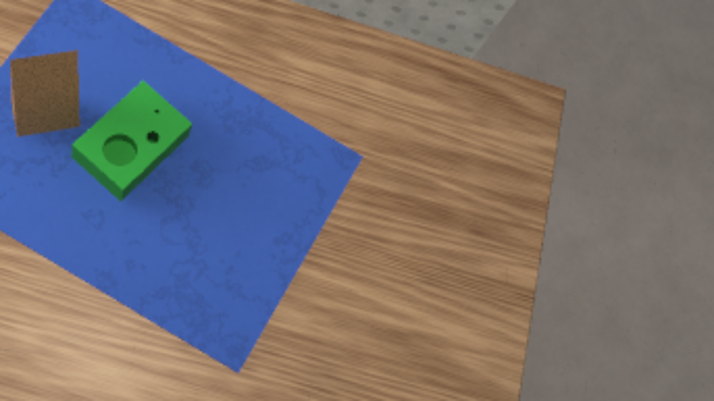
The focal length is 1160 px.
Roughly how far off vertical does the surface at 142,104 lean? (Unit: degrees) About 90°
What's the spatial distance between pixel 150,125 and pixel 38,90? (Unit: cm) About 11.0 centimeters
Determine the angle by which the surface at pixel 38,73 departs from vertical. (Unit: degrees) About 14°
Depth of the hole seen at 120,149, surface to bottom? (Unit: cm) About 1.5 centimeters
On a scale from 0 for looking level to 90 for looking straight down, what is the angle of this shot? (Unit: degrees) About 65°
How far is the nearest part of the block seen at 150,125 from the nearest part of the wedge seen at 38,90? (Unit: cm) About 1.6 centimeters
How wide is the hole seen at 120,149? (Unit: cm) About 3.2 centimeters
